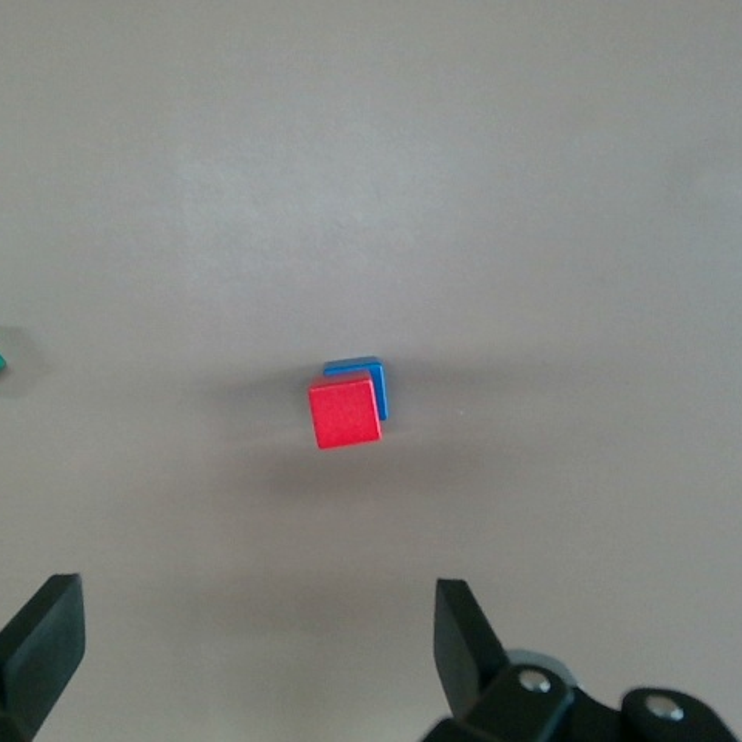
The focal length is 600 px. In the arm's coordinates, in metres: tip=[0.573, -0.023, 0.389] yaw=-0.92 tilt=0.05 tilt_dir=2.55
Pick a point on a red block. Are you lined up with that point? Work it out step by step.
Red block: pixel (342, 401)
Where the gripper would land: (309, 382)
Gap right in the picture ≈ 0.028 m
Gap up in the picture ≈ 0.000 m
Picture right, in the arm's axes = (cos(yaw), sin(yaw)) = (cos(-0.92), sin(-0.92)) = (0.606, -0.796)
Picture up, in the arm's axes = (-sin(yaw), cos(yaw)) = (0.796, 0.606)
Move = gap right · picture right + gap up · picture up = 0.028 · (0.606, -0.796) + 0.000 · (0.796, 0.606) = (0.017, -0.022) m
Goal = tip + move = (0.573, -0.023) + (0.017, -0.022) = (0.590, -0.045) m
Distance to move = √(0.017² + (-0.022)²) = 0.028 m
Lined up (within 0.02 m)? 0.028 ≥ 0.02, so no
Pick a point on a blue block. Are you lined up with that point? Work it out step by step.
Blue block: pixel (370, 364)
Where the gripper would land: (309, 382)
Gap right in the picture ≈ 0.053 m
Gap up in the picture ≈ 0.021 m
Picture right, in the arm's axes = (cos(yaw), sin(yaw)) = (cos(-0.92), sin(-0.92)) = (0.606, -0.796)
Picture up, in the arm's axes = (-sin(yaw), cos(yaw)) = (0.796, 0.606)
Move = gap right · picture right + gap up · picture up = 0.053 · (0.606, -0.796) + 0.021 · (0.796, 0.606) = (0.049, -0.029) m
Goal = tip + move = (0.573, -0.023) + (0.049, -0.029) = (0.622, -0.052) m
Distance to move = √(0.049² + (-0.029)²) = 0.057 m
Lined up (within 0.02 m)? 0.057 ≥ 0.02, so no
